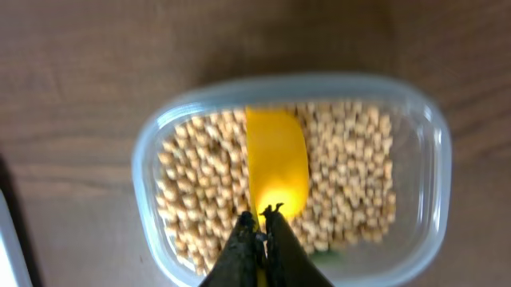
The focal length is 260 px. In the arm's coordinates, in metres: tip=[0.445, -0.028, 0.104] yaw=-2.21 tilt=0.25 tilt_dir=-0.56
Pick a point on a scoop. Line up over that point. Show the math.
Scoop: pixel (275, 142)
Spot straight below the gripper: (254, 201)
Error right in the picture ~ 0.010 m
Error up in the picture ~ 0.029 m
Picture right, in the arm's axes = (cos(yaw), sin(yaw)) = (cos(-2.21), sin(-2.21)) = (-0.597, -0.803)
Picture up, in the arm's axes = (-sin(yaw), cos(yaw)) = (0.803, -0.597)
Move = error right * picture right + error up * picture up = 0.010 * (-0.597, -0.803) + 0.029 * (0.803, -0.597) = (0.017, -0.025) m
New position = tip + move = (0.445, -0.028) + (0.017, -0.025) = (0.462, -0.053) m
Distance to move = sqrt(0.017**2 + (-0.025)**2) = 0.030 m
Already lined up (within 0.02 m)? 0.030 >= 0.02, so no
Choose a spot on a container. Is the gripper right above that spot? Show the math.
Container: pixel (384, 264)
Spot straight below the gripper: (254, 201)
Error right in the picture ~ 0.074 m
Error up in the picture ~ -0.043 m
Picture right, in the arm's axes = (cos(yaw), sin(yaw)) = (cos(-2.21), sin(-2.21)) = (-0.597, -0.803)
Picture up, in the arm's axes = (-sin(yaw), cos(yaw)) = (0.803, -0.597)
Move = error right * picture right + error up * picture up = 0.074 * (-0.597, -0.803) + (-0.043) * (0.803, -0.597) = (-0.079, -0.034) m
New position = tip + move = (0.445, -0.028) + (-0.079, -0.034) = (0.366, -0.062) m
Distance to move = sqrt((-0.079)**2 + (-0.034)**2) = 0.086 m
Lined up (within 0.02 m)? 0.086 >= 0.02, so no
